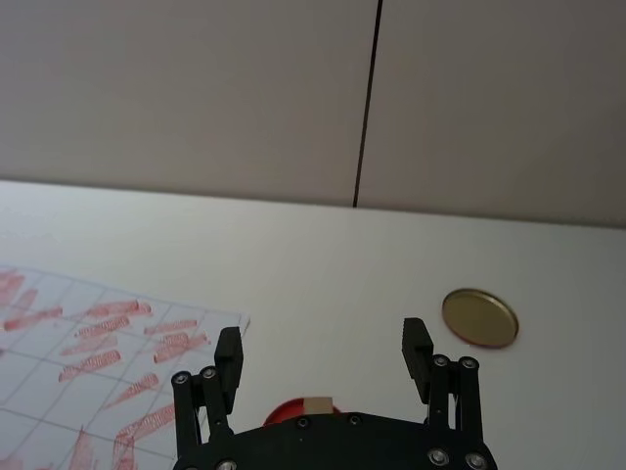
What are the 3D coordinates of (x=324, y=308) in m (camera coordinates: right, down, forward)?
(0.012, 0.067, 0.351)

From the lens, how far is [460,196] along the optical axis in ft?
1.523

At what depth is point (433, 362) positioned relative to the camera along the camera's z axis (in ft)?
0.486

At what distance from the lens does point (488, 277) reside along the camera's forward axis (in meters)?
0.395

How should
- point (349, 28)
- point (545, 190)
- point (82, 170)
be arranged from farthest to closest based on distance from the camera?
point (82, 170) → point (545, 190) → point (349, 28)

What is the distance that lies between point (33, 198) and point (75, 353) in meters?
0.250

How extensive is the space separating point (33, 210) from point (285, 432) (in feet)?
1.480

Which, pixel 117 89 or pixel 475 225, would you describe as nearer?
pixel 117 89

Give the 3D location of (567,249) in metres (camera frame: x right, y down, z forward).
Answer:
(0.294, 0.016, 0.437)

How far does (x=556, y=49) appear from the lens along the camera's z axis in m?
0.355

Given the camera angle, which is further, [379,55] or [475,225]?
[475,225]

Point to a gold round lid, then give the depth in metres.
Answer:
(478, 315), 0.352 metres

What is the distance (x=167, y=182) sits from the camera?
18.96 inches

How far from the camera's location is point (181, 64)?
1.278ft

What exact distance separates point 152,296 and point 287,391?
15.4 centimetres

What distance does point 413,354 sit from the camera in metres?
0.155

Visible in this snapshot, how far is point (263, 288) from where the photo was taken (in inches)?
14.41

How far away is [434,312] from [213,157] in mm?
299
